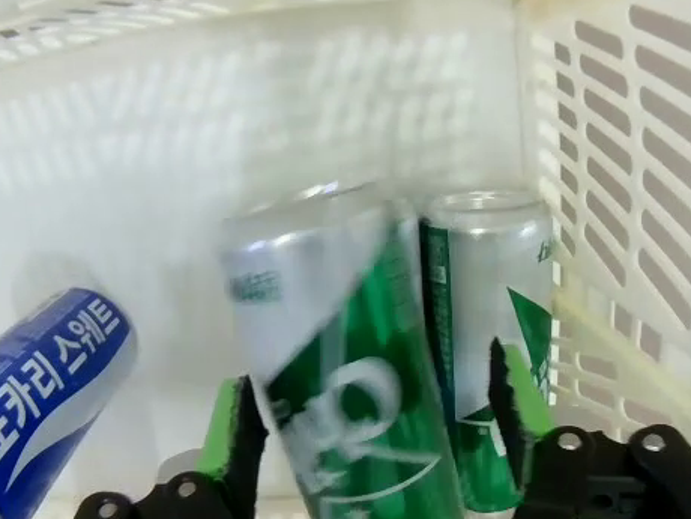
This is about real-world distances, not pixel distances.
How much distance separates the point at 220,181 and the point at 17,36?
104 millimetres

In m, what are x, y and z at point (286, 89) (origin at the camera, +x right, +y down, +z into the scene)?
(-0.024, -0.070, 0.217)

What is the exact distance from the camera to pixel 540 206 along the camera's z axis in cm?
19.5

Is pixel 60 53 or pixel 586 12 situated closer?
pixel 586 12

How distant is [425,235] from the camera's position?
0.202m

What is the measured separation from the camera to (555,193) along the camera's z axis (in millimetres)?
209

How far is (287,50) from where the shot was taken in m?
0.212

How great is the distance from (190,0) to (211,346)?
151mm

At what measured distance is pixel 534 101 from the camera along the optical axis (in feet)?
0.698

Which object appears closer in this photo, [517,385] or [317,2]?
[517,385]

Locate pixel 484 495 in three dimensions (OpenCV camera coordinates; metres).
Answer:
(0.060, 0.102, 0.216)

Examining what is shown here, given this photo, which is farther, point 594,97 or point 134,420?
point 134,420

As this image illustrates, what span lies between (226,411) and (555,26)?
174 millimetres

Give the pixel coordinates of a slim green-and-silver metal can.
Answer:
[347,393]

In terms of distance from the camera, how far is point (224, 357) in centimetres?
24.7

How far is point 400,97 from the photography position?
0.219 m

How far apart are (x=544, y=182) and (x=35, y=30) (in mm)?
207

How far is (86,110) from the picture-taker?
215 mm
